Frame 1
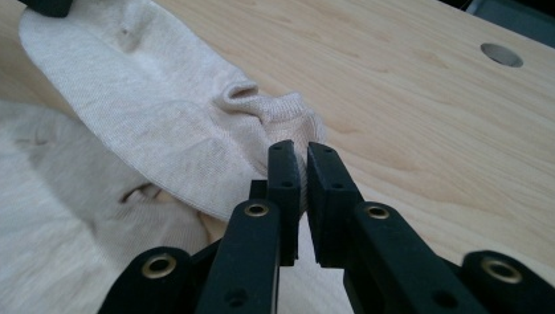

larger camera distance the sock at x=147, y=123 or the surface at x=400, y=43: The surface at x=400, y=43.
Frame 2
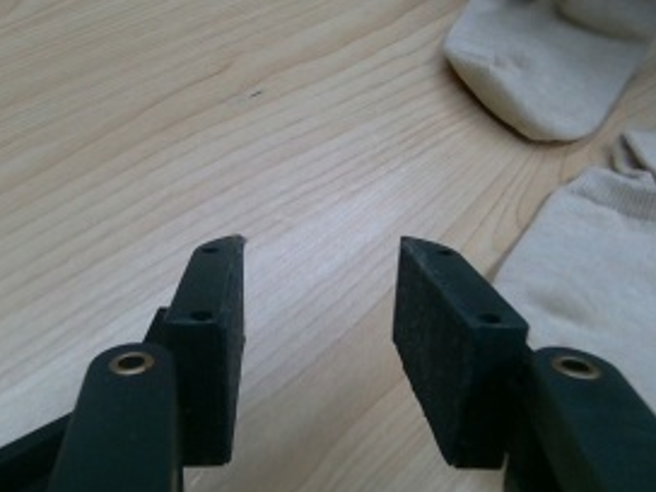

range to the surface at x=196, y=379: 2.9 inches.
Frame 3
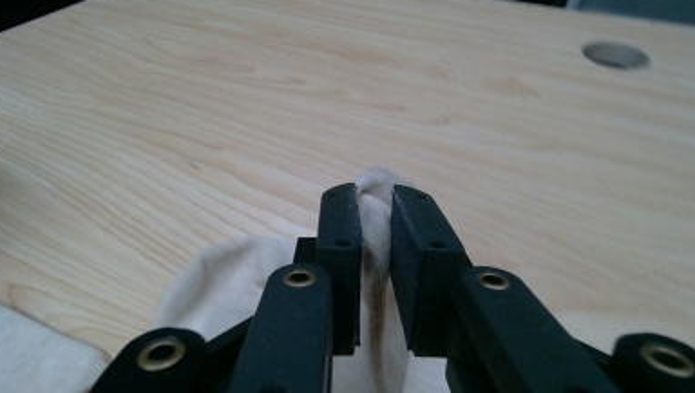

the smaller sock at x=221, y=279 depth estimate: 7.1 inches.
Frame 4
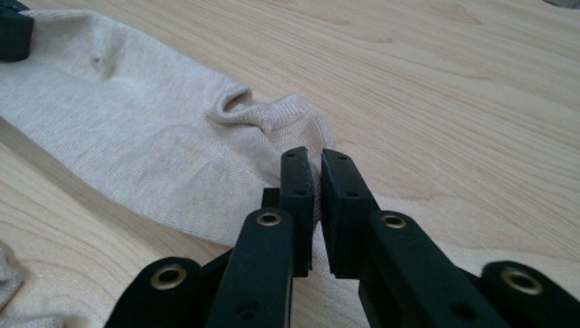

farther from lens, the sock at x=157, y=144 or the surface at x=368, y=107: The surface at x=368, y=107.
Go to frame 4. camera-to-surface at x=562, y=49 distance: 8.0 inches.
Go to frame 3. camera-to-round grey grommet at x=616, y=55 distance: 12.8 inches.
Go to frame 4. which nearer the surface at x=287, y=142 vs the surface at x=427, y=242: The surface at x=427, y=242.
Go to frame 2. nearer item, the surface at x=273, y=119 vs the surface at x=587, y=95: The surface at x=273, y=119.
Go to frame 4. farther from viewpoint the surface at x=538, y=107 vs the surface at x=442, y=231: The surface at x=538, y=107.
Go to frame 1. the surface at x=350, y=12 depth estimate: 13.7 inches.
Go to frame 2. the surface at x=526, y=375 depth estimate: 2.9 inches.
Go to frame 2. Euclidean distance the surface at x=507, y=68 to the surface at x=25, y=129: 7.6 inches.
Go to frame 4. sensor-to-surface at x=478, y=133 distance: 6.2 inches.
